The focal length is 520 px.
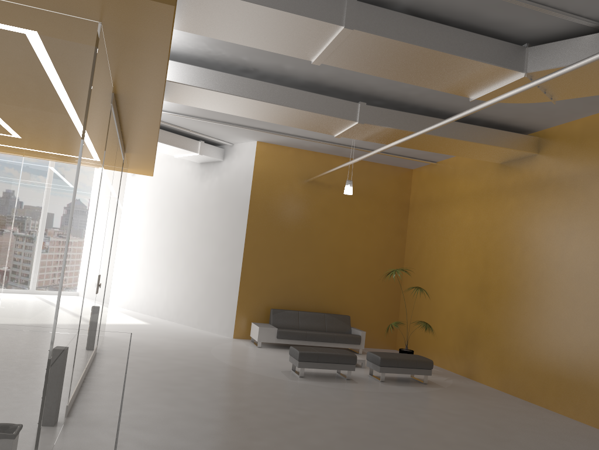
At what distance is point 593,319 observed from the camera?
7.36 m

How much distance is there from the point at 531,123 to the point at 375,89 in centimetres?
280

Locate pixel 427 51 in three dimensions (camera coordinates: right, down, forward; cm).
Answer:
(134, -182, 544)

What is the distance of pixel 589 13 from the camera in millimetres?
5095

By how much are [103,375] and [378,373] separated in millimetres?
4743

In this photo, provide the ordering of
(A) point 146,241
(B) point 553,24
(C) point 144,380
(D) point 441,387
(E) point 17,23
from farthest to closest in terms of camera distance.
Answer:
1. (A) point 146,241
2. (D) point 441,387
3. (C) point 144,380
4. (B) point 553,24
5. (E) point 17,23

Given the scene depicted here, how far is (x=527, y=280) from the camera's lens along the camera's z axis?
28.6ft

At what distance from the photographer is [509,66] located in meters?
5.65

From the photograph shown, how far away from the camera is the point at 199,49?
7063 millimetres

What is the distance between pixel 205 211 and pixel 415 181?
5.26 metres

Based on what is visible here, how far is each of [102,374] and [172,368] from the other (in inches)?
45.3

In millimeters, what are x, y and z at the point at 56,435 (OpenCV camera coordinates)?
(-2077, 1797, 4433)

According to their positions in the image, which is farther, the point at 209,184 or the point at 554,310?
the point at 209,184

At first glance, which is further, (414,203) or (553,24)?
(414,203)

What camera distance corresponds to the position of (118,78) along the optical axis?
490cm

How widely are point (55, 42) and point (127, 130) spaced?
347cm

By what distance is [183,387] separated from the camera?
6.76 meters

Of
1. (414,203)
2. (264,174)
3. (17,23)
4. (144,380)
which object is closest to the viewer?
(17,23)

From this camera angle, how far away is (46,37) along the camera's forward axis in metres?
3.60

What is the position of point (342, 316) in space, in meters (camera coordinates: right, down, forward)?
(0.99, 2.11, 11.95)

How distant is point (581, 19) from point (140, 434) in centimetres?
589

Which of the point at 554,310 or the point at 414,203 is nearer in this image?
the point at 554,310

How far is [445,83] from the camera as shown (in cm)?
626
